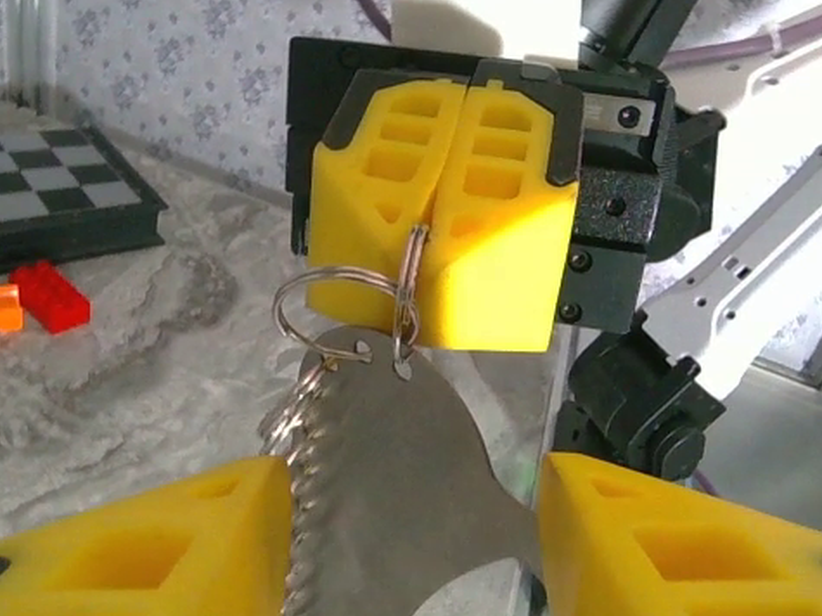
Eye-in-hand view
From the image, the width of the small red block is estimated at 3 cm.
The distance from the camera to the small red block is 51 cm.
